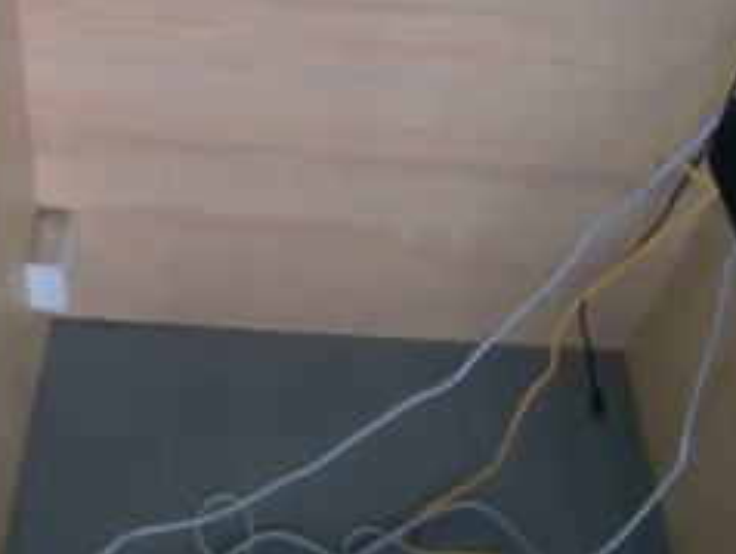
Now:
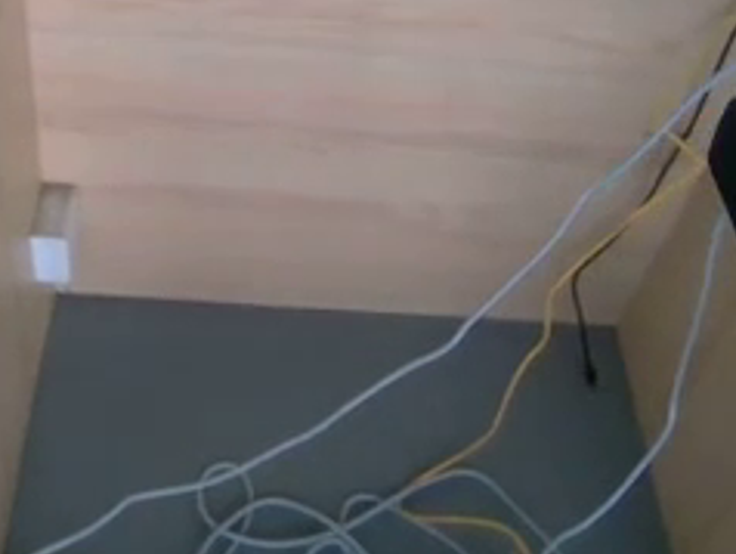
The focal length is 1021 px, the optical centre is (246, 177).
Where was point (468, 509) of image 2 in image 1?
[474, 543]
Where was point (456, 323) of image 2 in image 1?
[463, 350]
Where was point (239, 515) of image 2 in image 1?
[239, 549]
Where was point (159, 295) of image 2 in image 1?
[157, 321]
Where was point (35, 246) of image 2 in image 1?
[30, 272]
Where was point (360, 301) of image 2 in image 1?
[362, 327]
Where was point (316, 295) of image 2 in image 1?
[318, 321]
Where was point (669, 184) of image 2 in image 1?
[679, 212]
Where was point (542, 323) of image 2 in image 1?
[550, 350]
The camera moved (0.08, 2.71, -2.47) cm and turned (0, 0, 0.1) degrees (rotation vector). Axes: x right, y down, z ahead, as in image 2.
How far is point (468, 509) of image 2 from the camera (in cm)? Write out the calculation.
Same point in image 1: (474, 543)
Lens distortion: small
With the camera's turn undone = (474, 543) rotated by (0, 0, -0.1) degrees = (475, 543)
Disparity in y = 543 - 509 = 34 px
Pixels from centre = 543 - 177 = 366 px
Depth = (focal length · move down - pixels from centre · move ahead) / disparity = (1021 · 2.71 - 366 · (-2.47)) / 34 = (2766.91 - (-904.02)) / 34 = 3670.93 / 34 = 108.0 cm
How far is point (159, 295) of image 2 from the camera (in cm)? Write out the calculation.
Same point in image 1: (157, 321)
Lens distortion: small
With the camera's turn undone = (157, 321) rotated by (0, 0, -0.1) degrees = (157, 321)
Disparity in y = 321 - 295 = 26 px
Pixels from centre = 321 - 177 = 144 px
Depth = (focal length · move down - pixels from centre · move ahead) / disparity = (1021 · 2.71 - 144 · (-2.47)) / 26 = (2766.91 - (-355.68)) / 26 = 3122.59 / 26 = 120.1 cm
